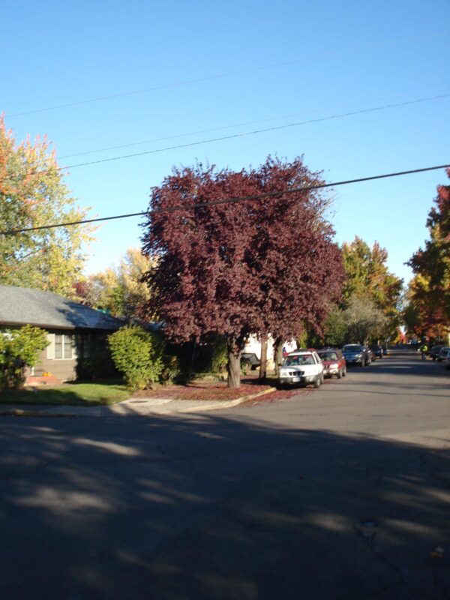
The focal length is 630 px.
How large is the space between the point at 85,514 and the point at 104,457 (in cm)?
378

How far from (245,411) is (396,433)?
659cm

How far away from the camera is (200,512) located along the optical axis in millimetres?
7348

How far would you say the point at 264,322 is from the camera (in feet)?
78.2

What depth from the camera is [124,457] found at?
36.1ft

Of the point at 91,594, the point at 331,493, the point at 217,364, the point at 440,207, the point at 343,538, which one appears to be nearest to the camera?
the point at 91,594

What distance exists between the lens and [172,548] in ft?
20.1

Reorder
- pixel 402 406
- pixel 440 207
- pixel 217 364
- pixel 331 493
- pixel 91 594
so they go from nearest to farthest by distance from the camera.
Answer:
pixel 91 594, pixel 331 493, pixel 402 406, pixel 217 364, pixel 440 207

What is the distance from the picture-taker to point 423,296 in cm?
5128

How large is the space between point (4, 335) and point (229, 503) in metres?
20.0

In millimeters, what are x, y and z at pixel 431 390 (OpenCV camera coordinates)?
(7850, 3433, 24016)

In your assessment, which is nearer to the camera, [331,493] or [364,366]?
[331,493]

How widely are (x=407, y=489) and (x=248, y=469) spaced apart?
2.49 m

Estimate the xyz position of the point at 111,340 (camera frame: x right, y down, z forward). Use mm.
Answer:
(-4474, 1580, 24891)

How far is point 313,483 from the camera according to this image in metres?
8.71

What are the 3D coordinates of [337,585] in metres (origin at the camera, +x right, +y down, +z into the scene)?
(0.92, 2.35, 5.20)

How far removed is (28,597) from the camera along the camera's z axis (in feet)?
16.6

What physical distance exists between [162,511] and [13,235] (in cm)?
4167

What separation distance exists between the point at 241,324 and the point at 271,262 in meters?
2.53

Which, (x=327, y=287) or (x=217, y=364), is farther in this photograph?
(x=217, y=364)

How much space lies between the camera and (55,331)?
31.7 m

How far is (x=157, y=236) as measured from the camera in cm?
2422

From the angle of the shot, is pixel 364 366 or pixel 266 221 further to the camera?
pixel 364 366
